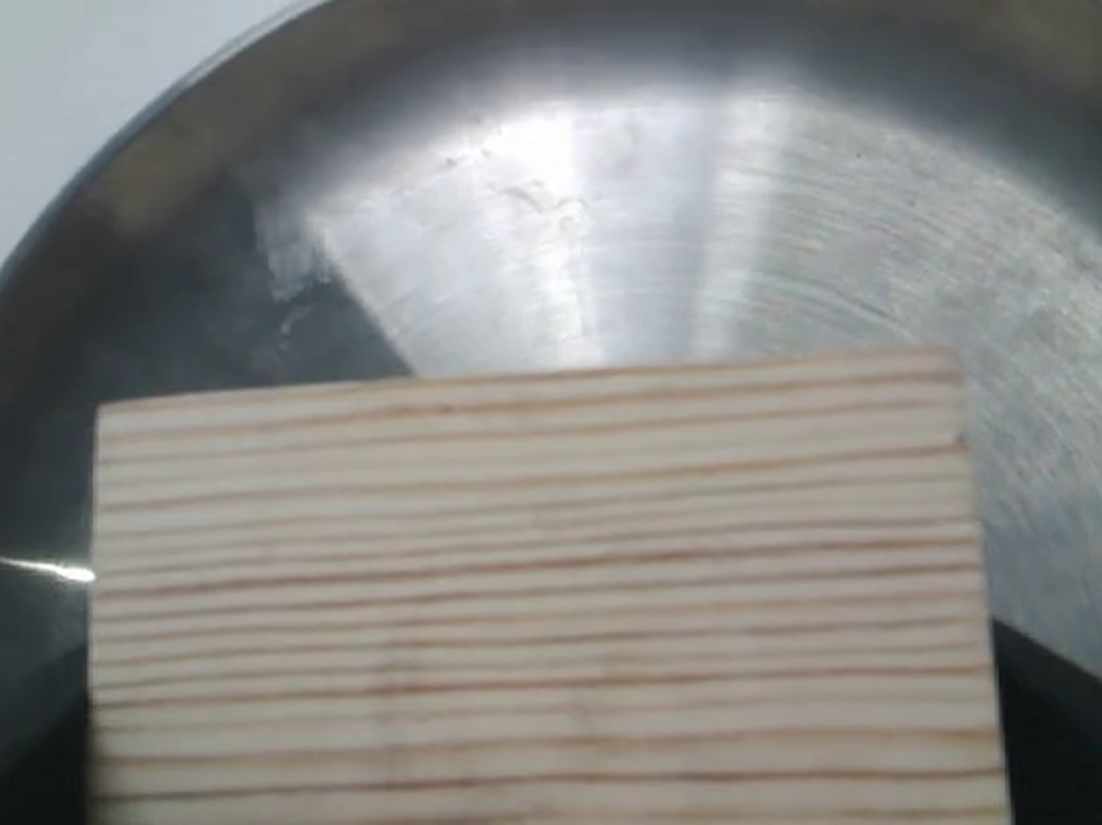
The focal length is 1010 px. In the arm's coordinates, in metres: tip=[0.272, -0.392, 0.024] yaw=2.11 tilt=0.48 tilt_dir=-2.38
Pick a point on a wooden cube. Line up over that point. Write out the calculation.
Wooden cube: at (547, 683)
Spot straight below the gripper: (557, 719)
Offset right in the image ≈ 0.003 m
Offset up in the image ≈ 0.009 m
Image right, in the arm's axes = (cos(yaw), sin(yaw)) = (cos(2.11), sin(2.11)) = (-0.513, 0.858)
Image up, in the arm's axes = (-sin(yaw), cos(yaw)) = (-0.858, -0.513)
Move = offset right × image right + offset up × image up = 0.003 × (-0.513, 0.858) + 0.009 × (-0.858, -0.513) = (-0.009, -0.002) m
Target = tip + move = (0.272, -0.392) + (-0.009, -0.002) = (0.263, -0.394) m
Distance to move = √((-0.009)² + (-0.002)²) = 0.009 m
Lined up before moving (within 0.02 m)? 0.009 < 0.02, so yes
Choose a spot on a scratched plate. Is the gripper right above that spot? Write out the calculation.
Scratched plate: at (712, 207)
Spot straight below the gripper: (557, 719)
Offset right in the image ≈ 0.022 m
Offset up in the image ≈ 0.079 m
Image right, in the arm's axes = (cos(yaw), sin(yaw)) = (cos(2.11), sin(2.11)) = (-0.513, 0.858)
Image up, in the arm's axes = (-sin(yaw), cos(yaw)) = (-0.858, -0.513)
Move = offset right × image right + offset up × image up = 0.022 × (-0.513, 0.858) + 0.079 × (-0.858, -0.513) = (-0.079, -0.022) m
Target = tip + move = (0.272, -0.392) + (-0.079, -0.022) = (0.193, -0.414) m
Distance to move = √((-0.079)² + (-0.022)²) = 0.082 m
Lined up (within 0.02 m)? 0.082 ≥ 0.02, so no
